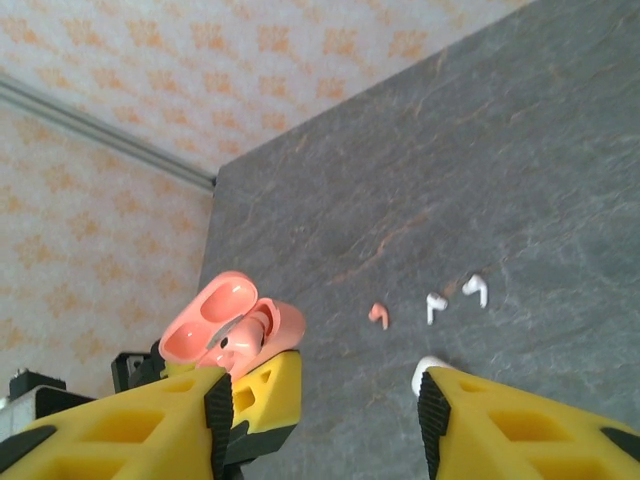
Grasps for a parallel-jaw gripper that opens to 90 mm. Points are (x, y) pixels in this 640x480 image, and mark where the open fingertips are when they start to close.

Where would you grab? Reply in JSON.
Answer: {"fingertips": [[471, 270], [477, 302]]}

